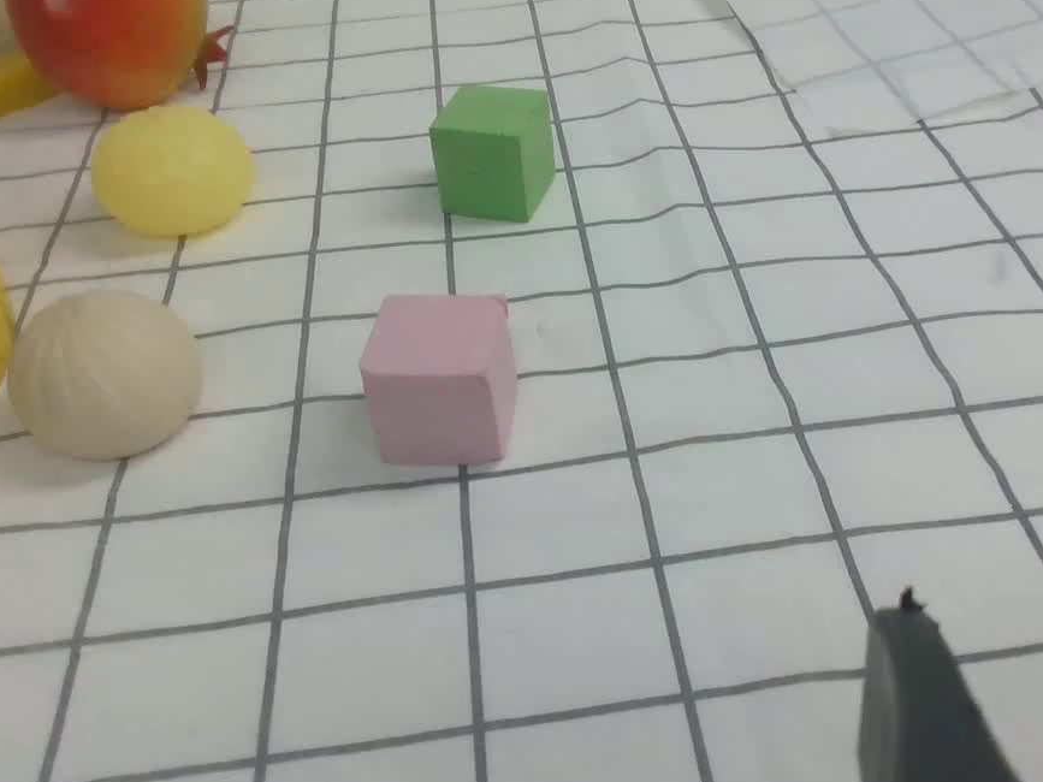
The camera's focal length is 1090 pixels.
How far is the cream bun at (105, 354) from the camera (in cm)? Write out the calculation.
Real size: about 4.8 cm
Edge pixels: (105, 289), (105, 460)
Apparent size = 460 - 289 = 171 px
Distance = focal length * real size / apparent size = 1090 * 4.8 / 171 = 30.6 cm
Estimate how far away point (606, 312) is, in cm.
35.0
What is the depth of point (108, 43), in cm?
43.0
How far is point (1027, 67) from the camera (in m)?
0.44
